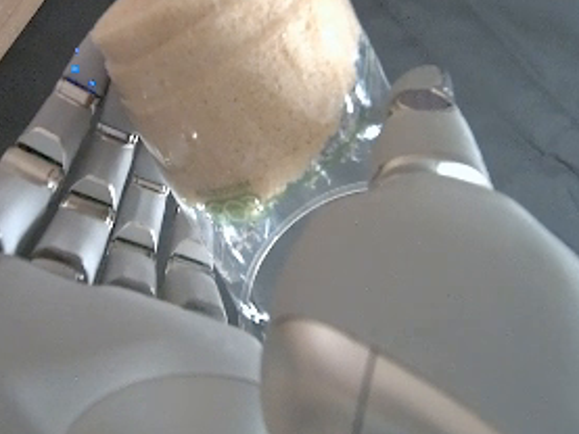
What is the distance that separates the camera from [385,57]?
2.036 ft

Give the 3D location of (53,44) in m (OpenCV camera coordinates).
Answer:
(-0.249, -0.169, 0.441)

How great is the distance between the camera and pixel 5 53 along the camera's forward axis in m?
0.408

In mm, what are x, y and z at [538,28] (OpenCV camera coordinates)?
(331, -245, 714)

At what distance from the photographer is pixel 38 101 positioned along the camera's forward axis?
43.9cm

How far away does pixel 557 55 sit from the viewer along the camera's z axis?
0.730 m

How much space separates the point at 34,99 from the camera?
1.434 ft

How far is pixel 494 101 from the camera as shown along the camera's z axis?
2.271ft

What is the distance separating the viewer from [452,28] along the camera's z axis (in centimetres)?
65.8

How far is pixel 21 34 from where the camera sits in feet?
1.393

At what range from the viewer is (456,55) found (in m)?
0.663
